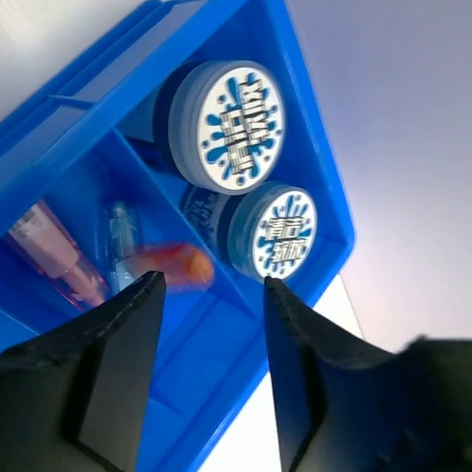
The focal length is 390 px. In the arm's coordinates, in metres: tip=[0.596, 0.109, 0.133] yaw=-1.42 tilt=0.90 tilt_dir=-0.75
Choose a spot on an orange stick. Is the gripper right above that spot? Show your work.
Orange stick: pixel (173, 264)
Going straight down, the gripper lands at: (87, 219)
Offset right in the image ≈ 0.017 m
Offset up in the image ≈ -0.014 m
Image right, in the arm's axes = (cos(yaw), sin(yaw)) = (cos(-1.42), sin(-1.42)) = (0.150, -0.989)
Image up, in the arm's axes = (-sin(yaw), cos(yaw)) = (0.989, 0.150)
Move = offset right × image right + offset up × image up = 0.017 × (0.150, -0.989) + (-0.014) × (0.989, 0.150) = (-0.011, -0.019) m
Target = tip + move = (0.596, 0.109) + (-0.011, -0.019) = (0.585, 0.090) m
Distance to move = √((-0.011)² + (-0.019)²) = 0.022 m
Lined up (within 0.02 m)? 0.022 ≥ 0.02, so no
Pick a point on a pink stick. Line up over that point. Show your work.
Pink stick: pixel (55, 252)
Going straight down, the gripper lands at: (87, 219)
Offset right in the image ≈ -0.025 m
Offset up in the image ≈ -0.009 m
Image right, in the arm's axes = (cos(yaw), sin(yaw)) = (cos(-1.42), sin(-1.42)) = (0.150, -0.989)
Image up, in the arm's axes = (-sin(yaw), cos(yaw)) = (0.989, 0.150)
Move = offset right × image right + offset up × image up = -0.025 × (0.150, -0.989) + (-0.009) × (0.989, 0.150) = (-0.013, 0.023) m
Target = tip + move = (0.596, 0.109) + (-0.013, 0.023) = (0.583, 0.132) m
Distance to move = √((-0.013)² + 0.023²) = 0.026 m
Lined up already (within 0.02 m)? 0.026 ≥ 0.02, so no
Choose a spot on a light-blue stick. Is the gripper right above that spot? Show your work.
Light-blue stick: pixel (122, 252)
Going straight down, the gripper lands at: (87, 219)
Offset right in the image ≈ 0.015 m
Offset up in the image ≈ -0.021 m
Image right, in the arm's axes = (cos(yaw), sin(yaw)) = (cos(-1.42), sin(-1.42)) = (0.150, -0.989)
Image up, in the arm's axes = (-sin(yaw), cos(yaw)) = (0.989, 0.150)
Move = offset right × image right + offset up × image up = 0.015 × (0.150, -0.989) + (-0.021) × (0.989, 0.150) = (-0.019, -0.018) m
Target = tip + move = (0.596, 0.109) + (-0.019, -0.018) = (0.577, 0.091) m
Distance to move = √((-0.019)² + (-0.018)²) = 0.026 m
Lined up (within 0.02 m)? 0.026 ≥ 0.02, so no
